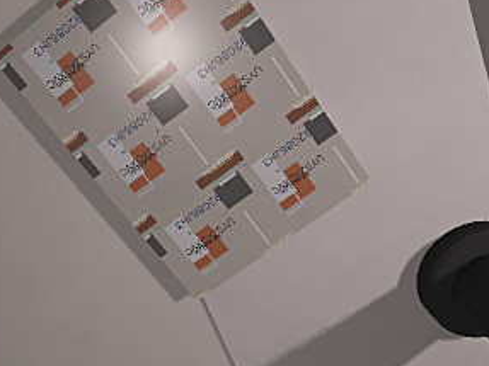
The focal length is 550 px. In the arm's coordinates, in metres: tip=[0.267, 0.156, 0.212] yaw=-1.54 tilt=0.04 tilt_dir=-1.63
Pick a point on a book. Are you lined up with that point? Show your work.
Book: at (183, 106)
Going straight down, the gripper lands at: (177, 113)
Offset right in the picture: about 0.003 m
Offset up in the picture: about 0.005 m
Picture right, in the arm's axes = (cos(yaw), sin(yaw)) = (cos(-1.54), sin(-1.54)) = (0.031, -1.000)
Picture up, in the arm's axes = (-sin(yaw), cos(yaw)) = (1.000, 0.031)
Move = offset right * picture right + offset up * picture up = 0.003 * (0.031, -1.000) + 0.005 * (1.000, 0.031) = (0.005, -0.003) m
New position = tip + move = (0.267, 0.156) + (0.005, -0.003) = (0.272, 0.153) m
Distance to move = sqrt(0.005^2 + (-0.003)^2) = 0.006 m
Lined up (within 0.02 m)? 0.006 < 0.02, so yes
